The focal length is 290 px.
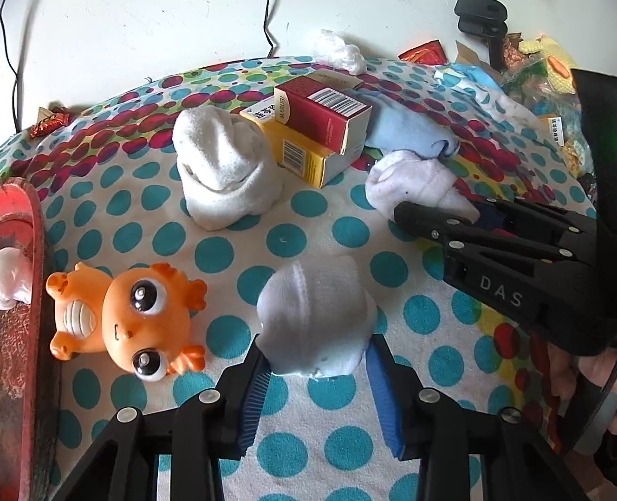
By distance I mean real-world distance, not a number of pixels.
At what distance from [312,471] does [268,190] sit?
0.505 feet

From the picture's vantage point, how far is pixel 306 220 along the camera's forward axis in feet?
0.602

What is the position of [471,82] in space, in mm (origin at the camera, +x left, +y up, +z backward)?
(-212, 228, -286)

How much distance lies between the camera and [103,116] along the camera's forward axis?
0.812 feet

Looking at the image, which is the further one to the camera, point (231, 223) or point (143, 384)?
point (231, 223)

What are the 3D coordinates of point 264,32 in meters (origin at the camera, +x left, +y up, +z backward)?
(0.058, 0.280, -0.284)

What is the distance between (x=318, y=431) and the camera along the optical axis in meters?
0.119

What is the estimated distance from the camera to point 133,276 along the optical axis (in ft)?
0.359

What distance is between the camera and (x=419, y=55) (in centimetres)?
35.5

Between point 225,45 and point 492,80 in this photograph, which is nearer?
point 225,45

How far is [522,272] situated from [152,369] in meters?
0.159

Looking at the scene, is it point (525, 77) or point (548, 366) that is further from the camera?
point (525, 77)

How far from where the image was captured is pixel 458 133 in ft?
0.856

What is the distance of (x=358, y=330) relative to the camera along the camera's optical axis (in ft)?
0.326

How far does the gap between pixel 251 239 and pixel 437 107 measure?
27.5 cm

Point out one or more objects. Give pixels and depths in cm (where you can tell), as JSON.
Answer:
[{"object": "polka-dot cloth", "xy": [321, 243], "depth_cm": 17.5}, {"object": "orange toy", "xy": [131, 317], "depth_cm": 9.9}, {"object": "white wad", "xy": [1, 279]}, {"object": "pale blue-white sock ball", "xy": [316, 317], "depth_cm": 9.4}, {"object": "red tray", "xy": [1, 373]}, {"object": "cream sock roll", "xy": [223, 171], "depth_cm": 12.4}]

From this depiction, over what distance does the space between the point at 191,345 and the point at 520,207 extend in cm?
21.1

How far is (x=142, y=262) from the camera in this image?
159 mm
